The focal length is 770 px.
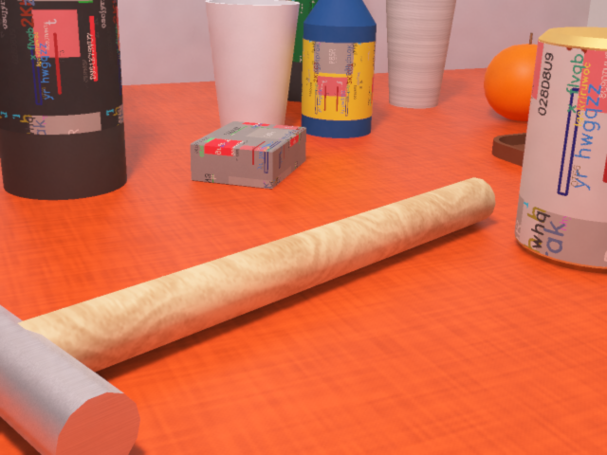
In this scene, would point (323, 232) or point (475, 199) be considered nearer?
point (323, 232)

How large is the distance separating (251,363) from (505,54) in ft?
1.637

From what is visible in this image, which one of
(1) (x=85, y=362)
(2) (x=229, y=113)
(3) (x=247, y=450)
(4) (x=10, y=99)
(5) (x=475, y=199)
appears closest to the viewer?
(3) (x=247, y=450)

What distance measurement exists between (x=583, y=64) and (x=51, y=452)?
272 mm

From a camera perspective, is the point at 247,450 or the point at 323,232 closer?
the point at 247,450

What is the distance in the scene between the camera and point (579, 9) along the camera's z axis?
1096mm

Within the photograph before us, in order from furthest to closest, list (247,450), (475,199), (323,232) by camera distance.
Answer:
(475,199) → (323,232) → (247,450)

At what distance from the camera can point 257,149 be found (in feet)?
1.589

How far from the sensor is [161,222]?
427mm

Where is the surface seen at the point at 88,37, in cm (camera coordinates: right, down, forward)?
(-12.2, -10.8, 43.9)

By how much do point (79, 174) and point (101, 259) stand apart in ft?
0.338

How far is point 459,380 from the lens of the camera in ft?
0.902

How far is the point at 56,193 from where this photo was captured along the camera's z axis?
0.458m

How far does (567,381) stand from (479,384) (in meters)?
0.033

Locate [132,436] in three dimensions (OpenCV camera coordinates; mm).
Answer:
(-50, 61, 224)

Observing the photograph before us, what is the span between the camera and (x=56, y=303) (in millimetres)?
326

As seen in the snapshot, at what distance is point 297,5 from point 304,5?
143mm

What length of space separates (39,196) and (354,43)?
278mm

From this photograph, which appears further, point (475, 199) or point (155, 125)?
point (155, 125)

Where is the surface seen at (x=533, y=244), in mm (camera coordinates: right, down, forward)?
(115, 8, 385)

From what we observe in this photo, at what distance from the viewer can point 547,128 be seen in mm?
366

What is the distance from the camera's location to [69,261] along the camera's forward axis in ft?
1.217

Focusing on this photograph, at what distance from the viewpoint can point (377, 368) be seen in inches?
11.09
